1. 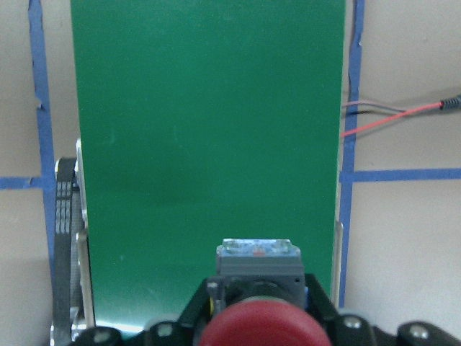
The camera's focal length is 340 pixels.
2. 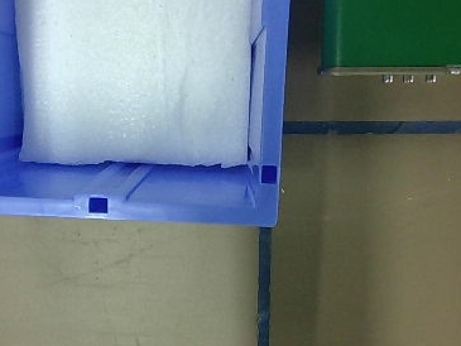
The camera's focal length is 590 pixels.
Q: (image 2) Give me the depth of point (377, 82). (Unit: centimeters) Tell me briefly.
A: Around 45.8 cm.
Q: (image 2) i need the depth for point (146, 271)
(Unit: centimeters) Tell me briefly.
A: Point (146, 271) sits about 47.5 cm away.
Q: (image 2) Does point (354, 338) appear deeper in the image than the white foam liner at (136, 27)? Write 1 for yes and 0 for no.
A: 1
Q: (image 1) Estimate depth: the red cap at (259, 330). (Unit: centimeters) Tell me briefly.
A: That's 10.8 cm.
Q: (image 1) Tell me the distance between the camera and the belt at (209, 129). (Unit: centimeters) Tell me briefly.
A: The belt at (209, 129) sits about 19.1 cm away.
